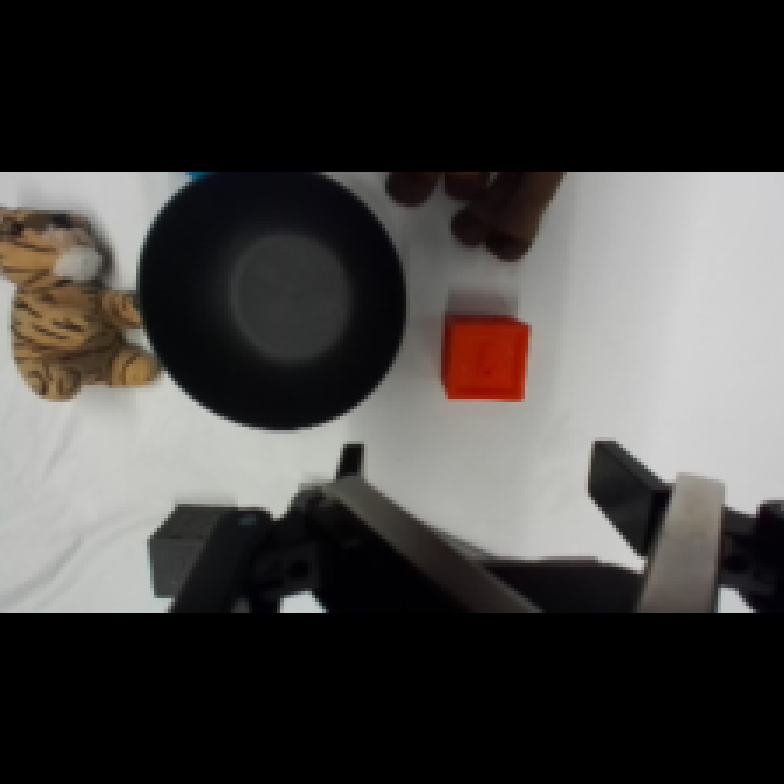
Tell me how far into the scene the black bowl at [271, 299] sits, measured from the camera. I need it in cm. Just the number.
33.4

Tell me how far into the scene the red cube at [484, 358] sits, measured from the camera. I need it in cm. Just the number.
30.1

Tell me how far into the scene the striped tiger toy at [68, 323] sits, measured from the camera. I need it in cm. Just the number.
27.5

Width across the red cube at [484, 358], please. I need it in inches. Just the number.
2.3

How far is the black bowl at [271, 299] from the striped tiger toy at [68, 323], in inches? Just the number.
5.2

